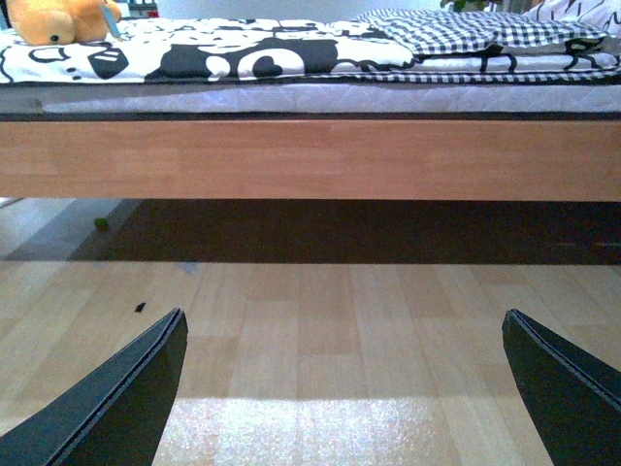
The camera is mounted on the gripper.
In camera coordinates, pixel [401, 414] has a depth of 26.0 in.
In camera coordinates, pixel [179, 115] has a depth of 30.3 in.
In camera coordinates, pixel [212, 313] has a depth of 35.2 in.
